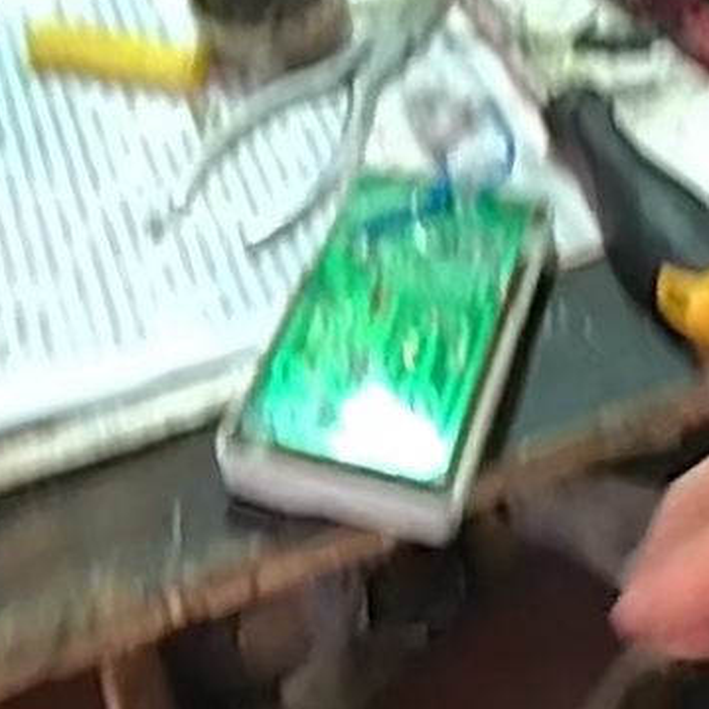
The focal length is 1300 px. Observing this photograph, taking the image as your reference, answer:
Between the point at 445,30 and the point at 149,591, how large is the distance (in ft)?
0.758

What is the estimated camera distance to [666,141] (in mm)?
424

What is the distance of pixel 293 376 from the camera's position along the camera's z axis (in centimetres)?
34.1

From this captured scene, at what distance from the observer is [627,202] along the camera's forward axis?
37.5cm

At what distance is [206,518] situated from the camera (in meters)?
0.345

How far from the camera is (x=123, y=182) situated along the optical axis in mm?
422

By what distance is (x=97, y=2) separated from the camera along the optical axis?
0.481m

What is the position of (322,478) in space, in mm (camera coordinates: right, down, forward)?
(-8, 31, 332)

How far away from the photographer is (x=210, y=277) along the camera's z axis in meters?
0.394

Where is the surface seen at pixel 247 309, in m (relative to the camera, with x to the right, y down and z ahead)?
(-0.031, -0.014, 0.386)

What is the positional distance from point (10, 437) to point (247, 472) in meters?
0.071

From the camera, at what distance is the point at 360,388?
1.112ft

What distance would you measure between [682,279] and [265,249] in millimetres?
128

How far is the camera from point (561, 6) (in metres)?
0.465

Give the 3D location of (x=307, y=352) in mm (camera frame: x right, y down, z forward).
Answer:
(-12, -1, 345)

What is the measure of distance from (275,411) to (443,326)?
0.052 meters
